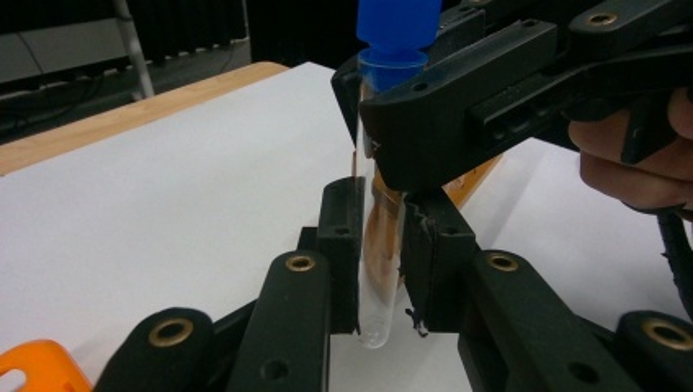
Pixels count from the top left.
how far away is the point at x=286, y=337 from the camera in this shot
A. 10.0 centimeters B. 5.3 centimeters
B. 5.3 centimeters
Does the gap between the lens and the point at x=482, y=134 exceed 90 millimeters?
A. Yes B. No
B. No
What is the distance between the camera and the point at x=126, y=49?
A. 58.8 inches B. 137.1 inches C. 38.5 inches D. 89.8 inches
A. 58.8 inches
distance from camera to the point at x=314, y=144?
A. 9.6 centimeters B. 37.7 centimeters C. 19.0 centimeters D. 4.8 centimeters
B. 37.7 centimeters
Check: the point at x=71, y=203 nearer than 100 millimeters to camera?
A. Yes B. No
B. No
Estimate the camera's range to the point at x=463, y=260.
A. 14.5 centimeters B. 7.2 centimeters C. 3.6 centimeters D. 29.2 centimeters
B. 7.2 centimeters
